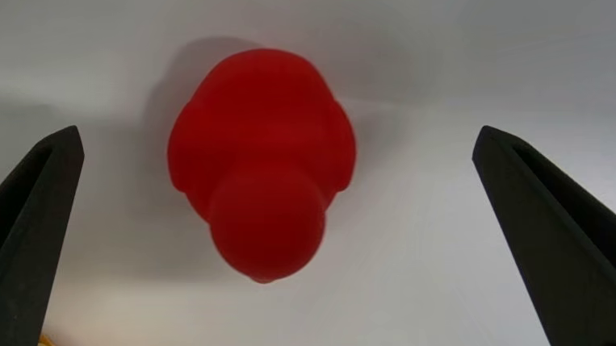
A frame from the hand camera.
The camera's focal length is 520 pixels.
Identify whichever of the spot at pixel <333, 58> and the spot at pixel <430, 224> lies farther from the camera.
Probably the spot at pixel <430, 224>.
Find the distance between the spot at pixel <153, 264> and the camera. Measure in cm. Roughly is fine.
I'd say 16 cm.
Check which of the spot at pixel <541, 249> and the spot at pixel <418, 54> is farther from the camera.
It would be the spot at pixel <418, 54>.
